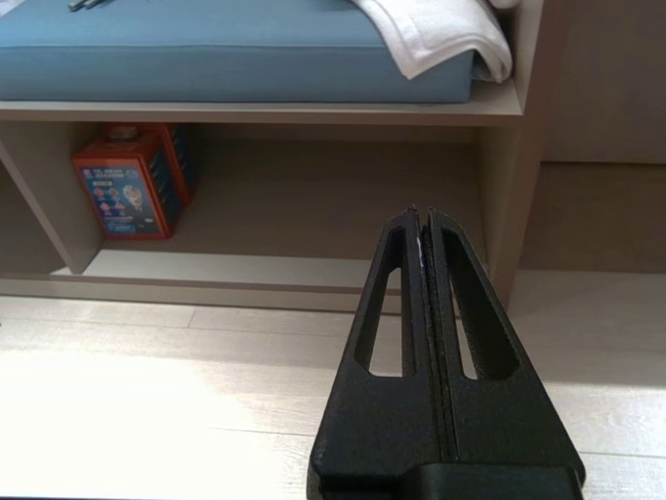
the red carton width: 16 cm
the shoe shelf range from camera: 96 cm
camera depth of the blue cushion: 67 cm
